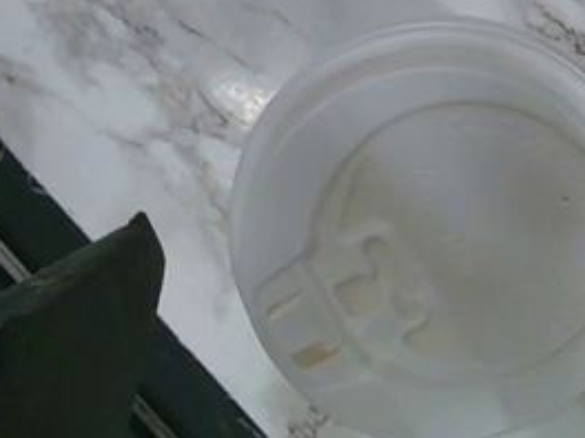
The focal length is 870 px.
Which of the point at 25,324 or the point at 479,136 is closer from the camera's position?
the point at 25,324

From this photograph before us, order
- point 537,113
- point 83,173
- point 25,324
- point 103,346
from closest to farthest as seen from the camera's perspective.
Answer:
point 25,324 → point 103,346 → point 537,113 → point 83,173

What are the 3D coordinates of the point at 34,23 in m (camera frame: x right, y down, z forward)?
(-0.085, -0.066, 0.303)

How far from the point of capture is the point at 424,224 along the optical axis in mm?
170

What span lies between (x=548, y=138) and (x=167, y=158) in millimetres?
169

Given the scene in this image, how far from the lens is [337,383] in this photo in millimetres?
180

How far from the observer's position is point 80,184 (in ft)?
1.027

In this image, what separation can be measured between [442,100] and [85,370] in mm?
79

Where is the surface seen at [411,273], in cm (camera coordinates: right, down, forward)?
(2.4, 1.1, 17.3)

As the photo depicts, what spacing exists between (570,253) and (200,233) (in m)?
0.166

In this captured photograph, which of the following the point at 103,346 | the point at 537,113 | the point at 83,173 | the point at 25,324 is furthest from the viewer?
the point at 83,173

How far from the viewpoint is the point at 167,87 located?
0.298 metres

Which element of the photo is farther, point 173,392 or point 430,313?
point 173,392

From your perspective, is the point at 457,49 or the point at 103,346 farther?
the point at 457,49

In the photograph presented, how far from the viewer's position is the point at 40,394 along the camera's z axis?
114mm

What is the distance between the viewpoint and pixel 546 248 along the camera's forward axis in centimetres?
16.7

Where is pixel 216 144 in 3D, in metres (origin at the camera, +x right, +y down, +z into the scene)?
(-0.025, -0.025, 0.300)

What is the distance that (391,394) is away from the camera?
0.587 ft

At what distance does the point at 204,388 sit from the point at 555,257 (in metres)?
0.186

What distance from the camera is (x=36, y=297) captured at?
117mm

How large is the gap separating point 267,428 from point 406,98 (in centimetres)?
18.6

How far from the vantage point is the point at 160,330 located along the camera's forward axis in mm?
324

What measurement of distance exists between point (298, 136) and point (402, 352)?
0.048m
